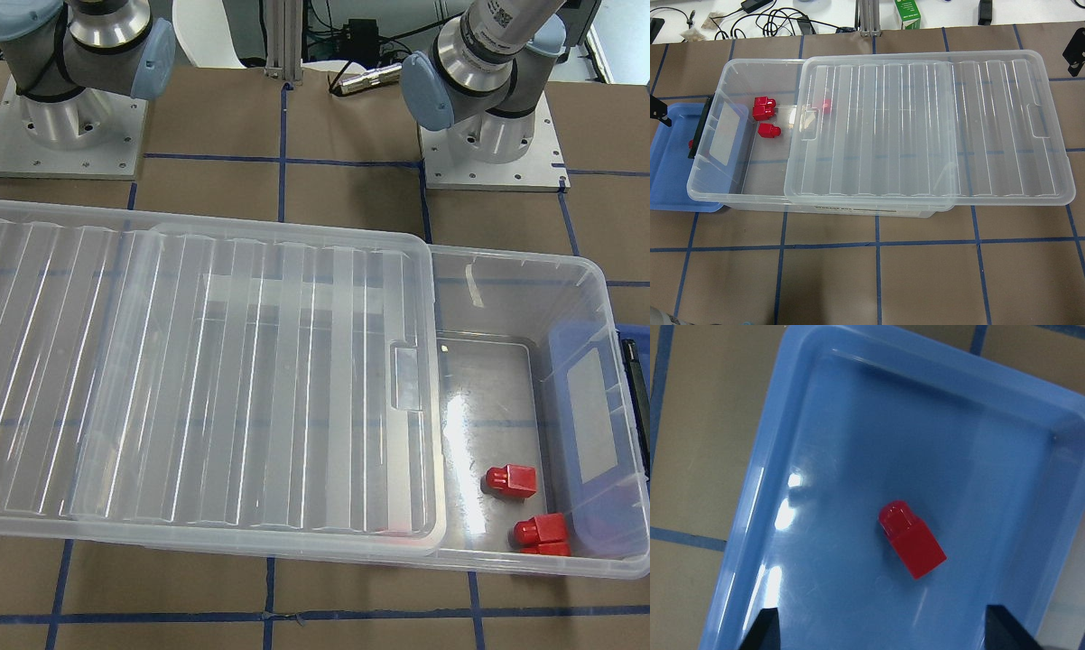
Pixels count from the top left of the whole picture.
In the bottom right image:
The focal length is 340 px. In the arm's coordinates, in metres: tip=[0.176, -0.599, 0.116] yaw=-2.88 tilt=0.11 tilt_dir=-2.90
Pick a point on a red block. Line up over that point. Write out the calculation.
Red block: pixel (912, 540)
Going straight down, the gripper lands at: (853, 546)
Error right in the image ~ 0.040 m
Error up in the image ~ 0.011 m
Image right, in the arm's axes = (cos(yaw), sin(yaw)) = (cos(-2.88), sin(-2.88)) = (-0.966, -0.259)
Image up, in the arm's axes = (-sin(yaw), cos(yaw)) = (0.259, -0.966)
Move = error right * image right + error up * image up = 0.040 * (-0.966, -0.259) + 0.011 * (0.259, -0.966) = (-0.036, -0.021) m
Goal = tip + move = (0.176, -0.599) + (-0.036, -0.021) = (0.140, -0.620) m
Length of the move = sqrt((-0.036)**2 + (-0.021)**2) = 0.042 m
Lined up already (within 0.02 m)? 0.042 >= 0.02, so no
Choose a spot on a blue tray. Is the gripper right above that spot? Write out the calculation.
Blue tray: pixel (760, 506)
Going straight down, the gripper lands at: (853, 546)
Error right in the image ~ -0.069 m
Error up in the image ~ 0.039 m
Image right, in the arm's axes = (cos(yaw), sin(yaw)) = (cos(-2.88), sin(-2.88)) = (-0.966, -0.259)
Image up, in the arm's axes = (-sin(yaw), cos(yaw)) = (0.259, -0.966)
Move = error right * image right + error up * image up = -0.069 * (-0.966, -0.259) + 0.039 * (0.259, -0.966) = (0.077, -0.020) m
Goal = tip + move = (0.176, -0.599) + (0.077, -0.020) = (0.253, -0.619) m
Length of the move = sqrt(0.077**2 + (-0.020)**2) = 0.080 m
Lined up (within 0.02 m)? 0.080 >= 0.02, so no
